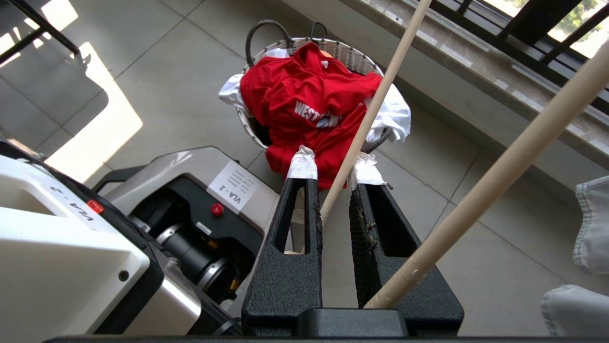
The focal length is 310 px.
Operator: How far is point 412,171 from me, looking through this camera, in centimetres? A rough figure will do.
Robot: 103 centimetres.
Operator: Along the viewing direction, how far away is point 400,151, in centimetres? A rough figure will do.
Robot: 105 centimetres.
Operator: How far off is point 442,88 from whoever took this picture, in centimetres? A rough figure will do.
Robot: 95 centimetres.
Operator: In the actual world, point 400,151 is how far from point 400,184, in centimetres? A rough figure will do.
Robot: 11 centimetres.
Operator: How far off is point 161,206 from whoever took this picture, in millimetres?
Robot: 771 millimetres.
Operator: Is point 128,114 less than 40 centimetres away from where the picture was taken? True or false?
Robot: False.
